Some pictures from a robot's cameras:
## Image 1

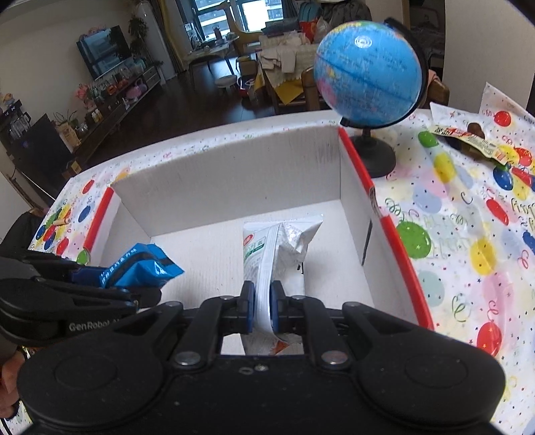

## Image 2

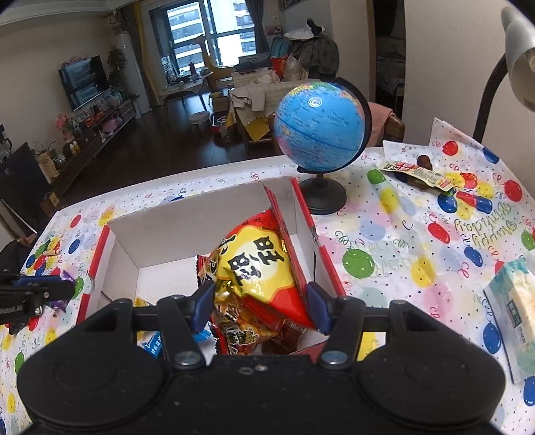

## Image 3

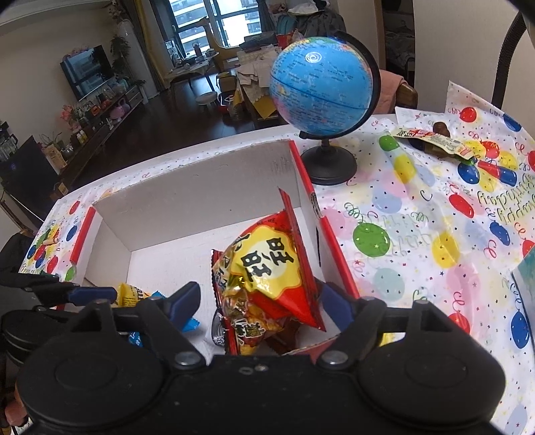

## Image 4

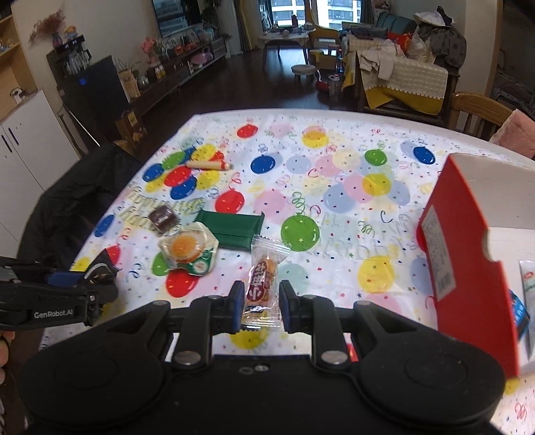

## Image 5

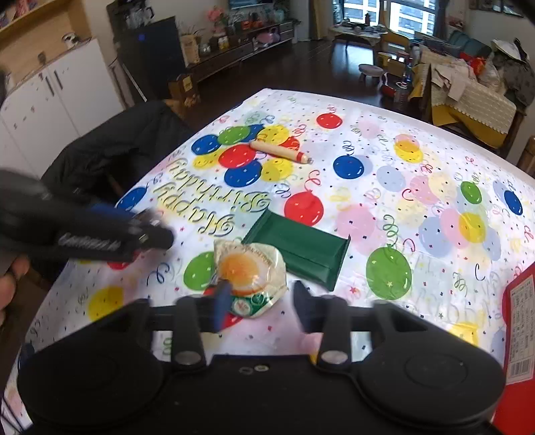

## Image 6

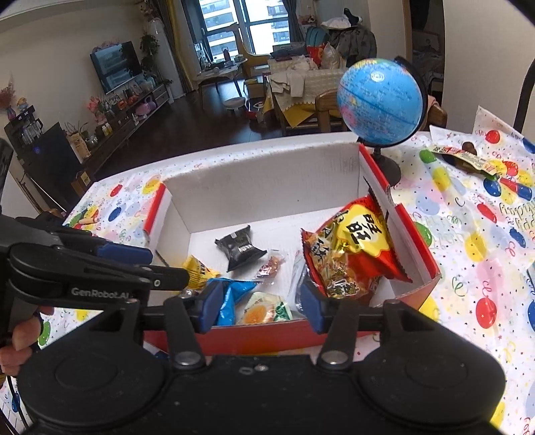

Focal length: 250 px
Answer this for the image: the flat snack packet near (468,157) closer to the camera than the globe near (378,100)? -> no
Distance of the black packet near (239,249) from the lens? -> 31.9 cm from the camera.
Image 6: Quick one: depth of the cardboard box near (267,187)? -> Maybe 34.5 cm.
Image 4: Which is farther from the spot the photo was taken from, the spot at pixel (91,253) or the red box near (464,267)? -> The farther one is the spot at pixel (91,253).
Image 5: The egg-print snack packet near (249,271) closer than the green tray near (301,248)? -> yes
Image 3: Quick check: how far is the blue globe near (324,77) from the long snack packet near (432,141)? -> About 24.3 cm.
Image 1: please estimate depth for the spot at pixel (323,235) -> It's 28.4 cm away.
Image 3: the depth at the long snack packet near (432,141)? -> 33.3 cm, roughly.
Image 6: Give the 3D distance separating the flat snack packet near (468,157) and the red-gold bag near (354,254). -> Somewhere around 40.7 cm.
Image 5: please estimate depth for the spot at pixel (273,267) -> It's roughly 15.8 cm from the lens.
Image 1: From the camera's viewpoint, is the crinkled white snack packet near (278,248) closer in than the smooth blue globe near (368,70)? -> yes
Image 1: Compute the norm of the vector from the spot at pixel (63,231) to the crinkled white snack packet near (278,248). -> Best guess: 53.3 cm.
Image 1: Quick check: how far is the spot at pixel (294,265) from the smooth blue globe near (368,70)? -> Around 20.6 cm.
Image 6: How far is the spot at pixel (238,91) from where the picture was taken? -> The camera is 311.3 cm from the spot at pixel (238,91).
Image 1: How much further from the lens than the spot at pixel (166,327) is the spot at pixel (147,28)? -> It's 287.5 cm farther away.
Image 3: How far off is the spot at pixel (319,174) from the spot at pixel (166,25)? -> Straight line: 505.4 cm.
